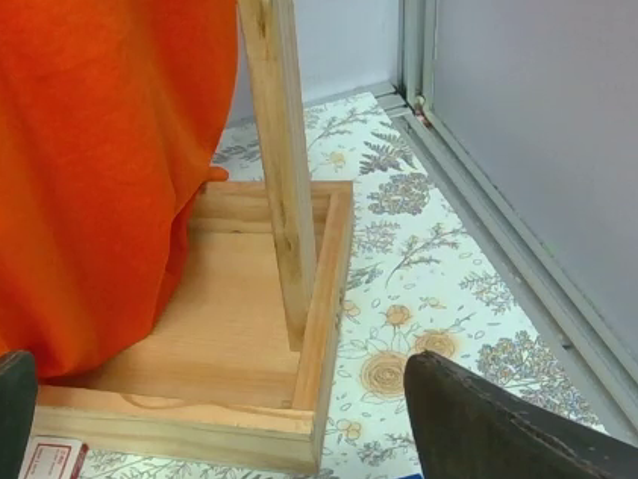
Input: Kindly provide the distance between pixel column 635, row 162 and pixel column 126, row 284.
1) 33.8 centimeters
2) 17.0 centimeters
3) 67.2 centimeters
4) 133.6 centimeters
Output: 1
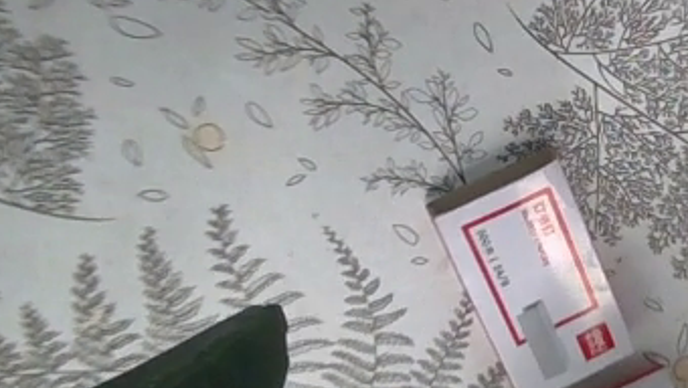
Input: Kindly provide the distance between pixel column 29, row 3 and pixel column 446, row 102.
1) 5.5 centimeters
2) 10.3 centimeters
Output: 2
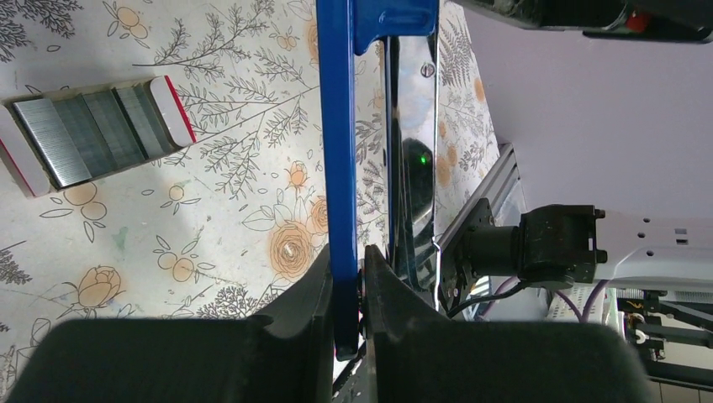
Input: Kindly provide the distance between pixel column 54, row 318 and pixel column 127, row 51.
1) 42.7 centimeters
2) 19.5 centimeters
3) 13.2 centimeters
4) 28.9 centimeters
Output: 3
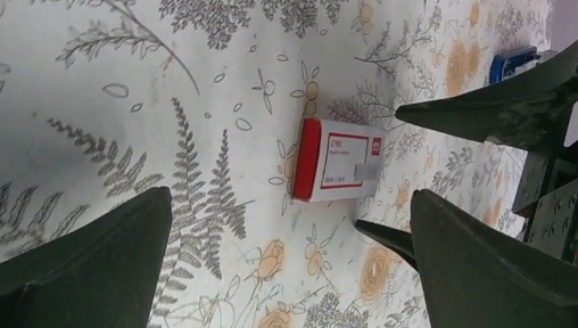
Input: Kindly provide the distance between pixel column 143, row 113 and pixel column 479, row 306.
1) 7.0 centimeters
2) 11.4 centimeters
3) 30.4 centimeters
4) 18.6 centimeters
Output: 2
